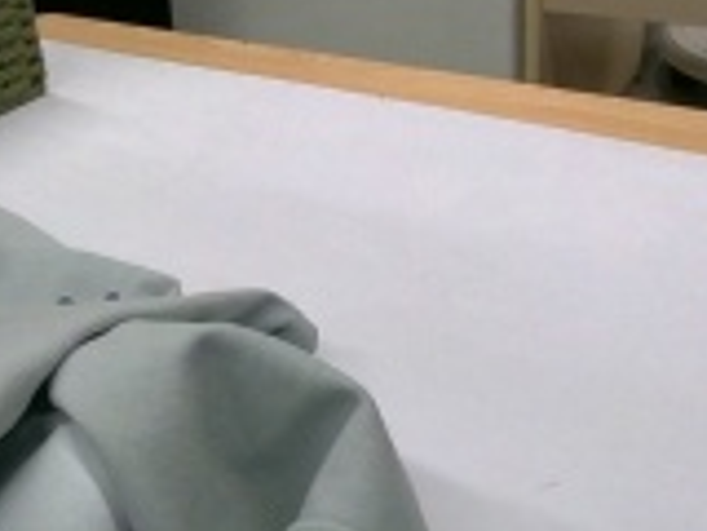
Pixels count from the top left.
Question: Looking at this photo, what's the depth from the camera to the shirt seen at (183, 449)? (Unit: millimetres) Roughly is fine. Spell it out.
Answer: two hundred six millimetres

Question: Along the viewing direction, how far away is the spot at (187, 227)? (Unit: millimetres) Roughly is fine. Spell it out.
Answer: four hundred five millimetres

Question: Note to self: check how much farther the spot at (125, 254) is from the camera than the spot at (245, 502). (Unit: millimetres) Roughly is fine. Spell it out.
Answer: one hundred seventy-four millimetres

